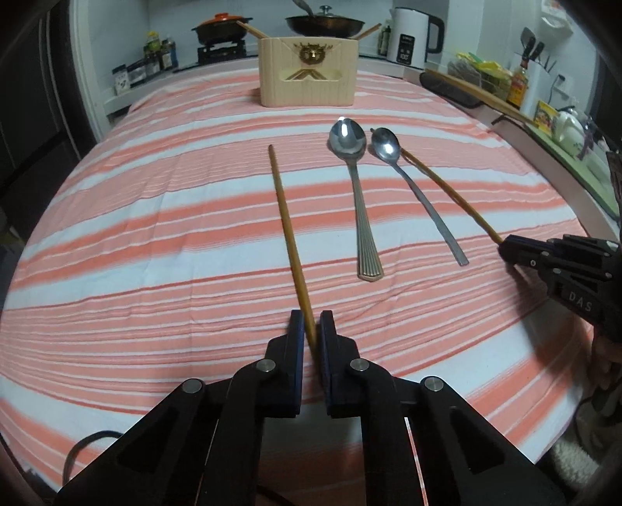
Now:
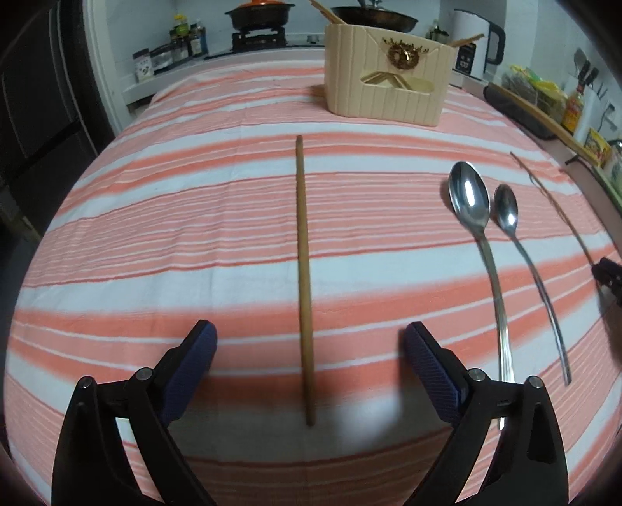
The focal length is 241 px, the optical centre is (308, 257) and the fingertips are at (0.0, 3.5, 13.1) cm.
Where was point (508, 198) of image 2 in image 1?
[386, 135]
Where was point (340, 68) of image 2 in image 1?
[265, 72]
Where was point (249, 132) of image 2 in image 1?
[199, 124]
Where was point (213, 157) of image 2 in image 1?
[172, 142]
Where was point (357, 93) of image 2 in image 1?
[279, 88]
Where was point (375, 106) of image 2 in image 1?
[295, 95]
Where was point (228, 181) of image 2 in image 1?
[180, 153]
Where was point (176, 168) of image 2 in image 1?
[146, 152]
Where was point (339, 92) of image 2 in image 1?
[266, 89]
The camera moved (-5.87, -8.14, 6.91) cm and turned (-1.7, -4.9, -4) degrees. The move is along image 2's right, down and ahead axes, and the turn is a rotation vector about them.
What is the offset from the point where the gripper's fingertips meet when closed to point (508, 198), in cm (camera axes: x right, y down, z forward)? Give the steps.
Match in image 1: (386, 135)
Lens distortion: too large to triangulate
Estimated depth ~ 14.7 cm
Right of the camera ~ 17.0 cm
Down from the camera ~ -5.0 cm
Offset = (right, down, depth) - fingertips = (17.0, -5.0, 14.7) - (0.0, 3.5, 13.1) = (17.0, -8.5, 1.6) cm
Between the fingers? no
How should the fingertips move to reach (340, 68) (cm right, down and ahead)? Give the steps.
Match in image 1: (265, 72)
Lens distortion: too large to triangulate
Estimated depth ~ 21.3 cm
Right of the camera ~ 3.7 cm
Down from the camera ~ -21.8 cm
Offset = (right, down, depth) - fingertips = (3.7, -21.8, 21.3) - (0.0, 3.5, 13.1) = (3.7, -25.3, 8.2) cm
Between the fingers? no
